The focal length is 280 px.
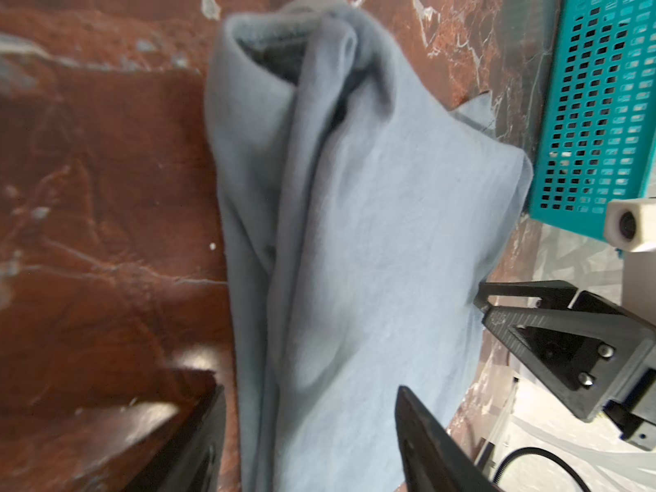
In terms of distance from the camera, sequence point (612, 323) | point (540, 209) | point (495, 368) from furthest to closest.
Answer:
point (495, 368) > point (540, 209) > point (612, 323)

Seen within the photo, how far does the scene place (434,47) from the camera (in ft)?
0.532

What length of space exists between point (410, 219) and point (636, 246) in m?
0.189

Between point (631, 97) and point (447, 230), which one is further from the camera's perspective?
point (631, 97)

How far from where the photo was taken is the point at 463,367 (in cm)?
24.9

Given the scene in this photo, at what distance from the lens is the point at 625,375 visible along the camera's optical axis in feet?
0.600

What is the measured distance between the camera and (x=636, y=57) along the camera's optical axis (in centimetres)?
31.9

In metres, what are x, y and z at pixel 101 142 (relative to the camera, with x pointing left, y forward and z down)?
(0.053, 0.060, -0.023)

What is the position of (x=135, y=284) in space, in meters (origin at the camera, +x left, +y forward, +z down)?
(0.051, 0.070, 0.010)

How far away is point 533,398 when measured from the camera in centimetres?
68.3

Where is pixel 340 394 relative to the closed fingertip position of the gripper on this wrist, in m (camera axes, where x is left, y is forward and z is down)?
(-0.013, 0.021, 0.007)

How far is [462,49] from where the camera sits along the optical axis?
0.616 feet

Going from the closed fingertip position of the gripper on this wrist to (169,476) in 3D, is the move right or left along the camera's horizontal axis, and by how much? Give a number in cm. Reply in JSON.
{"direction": "left", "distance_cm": 2.7}

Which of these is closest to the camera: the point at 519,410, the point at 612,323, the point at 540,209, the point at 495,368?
the point at 612,323

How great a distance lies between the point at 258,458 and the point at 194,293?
7.1 cm

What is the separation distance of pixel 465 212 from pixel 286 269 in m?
0.132

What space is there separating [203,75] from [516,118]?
34.1 centimetres

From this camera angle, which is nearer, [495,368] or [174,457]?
[174,457]

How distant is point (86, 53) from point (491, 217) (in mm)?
232

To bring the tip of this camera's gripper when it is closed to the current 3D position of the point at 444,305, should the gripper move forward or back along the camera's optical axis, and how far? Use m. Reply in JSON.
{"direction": "forward", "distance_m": 0.092}

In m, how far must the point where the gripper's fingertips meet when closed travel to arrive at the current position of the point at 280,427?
0.013

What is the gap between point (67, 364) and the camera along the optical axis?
6.2 cm

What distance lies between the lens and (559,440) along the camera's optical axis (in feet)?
2.088

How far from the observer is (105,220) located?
63 millimetres

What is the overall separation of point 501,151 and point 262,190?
17.6 centimetres

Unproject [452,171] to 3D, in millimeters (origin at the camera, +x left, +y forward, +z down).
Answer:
(-61, 143, -35)

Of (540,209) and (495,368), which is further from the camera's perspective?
(495,368)
